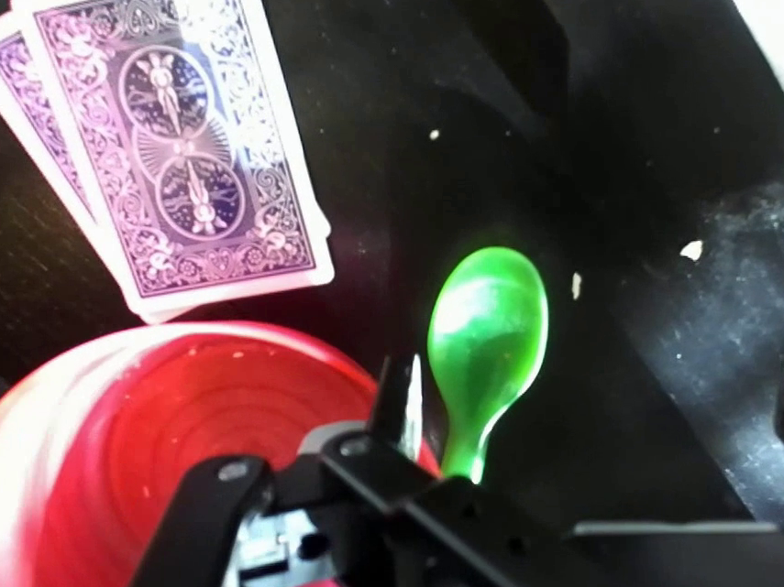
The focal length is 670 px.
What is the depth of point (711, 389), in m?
0.20
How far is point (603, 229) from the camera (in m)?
0.19
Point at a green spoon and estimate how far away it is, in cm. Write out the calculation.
Location: (491, 316)
Endpoints: (428, 351), (535, 374)
Size in the image = √((535 - 428)² + (374 - 351)²) = 109 px
Actual size ≈ 3.1 cm
Distance = focal length × actual size / size in the image = 670 × 3.1 / 109 = 19.1 cm
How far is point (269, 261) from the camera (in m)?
0.19
